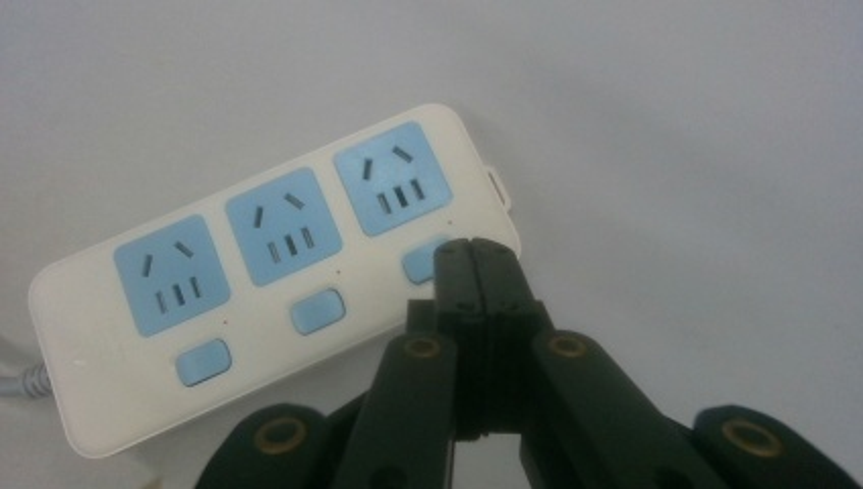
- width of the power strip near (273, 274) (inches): 2.7
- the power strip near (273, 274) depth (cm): 15.3
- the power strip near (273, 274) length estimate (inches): 6.5
